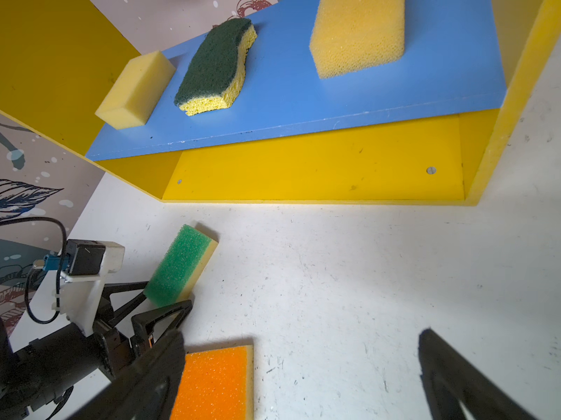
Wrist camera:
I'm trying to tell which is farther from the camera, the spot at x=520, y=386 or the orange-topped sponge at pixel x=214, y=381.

orange-topped sponge at pixel x=214, y=381

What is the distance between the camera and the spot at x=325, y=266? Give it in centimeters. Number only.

28.4

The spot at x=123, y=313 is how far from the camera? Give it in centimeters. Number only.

37.2

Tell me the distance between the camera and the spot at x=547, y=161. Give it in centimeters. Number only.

21.4

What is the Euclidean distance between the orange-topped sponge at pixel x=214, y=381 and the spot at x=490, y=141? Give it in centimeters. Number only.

33.7

